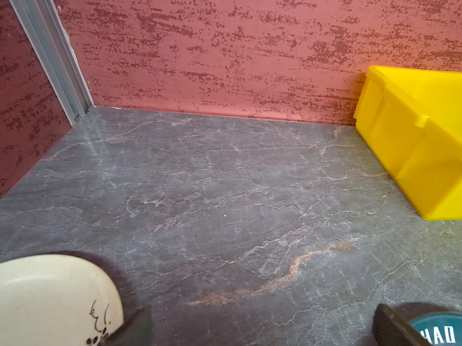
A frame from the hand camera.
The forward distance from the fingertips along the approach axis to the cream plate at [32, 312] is 0.047 meters.
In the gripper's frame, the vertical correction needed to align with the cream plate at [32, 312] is 0.063 meters down.
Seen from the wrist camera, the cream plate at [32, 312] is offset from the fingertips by 0.172 meters to the left.
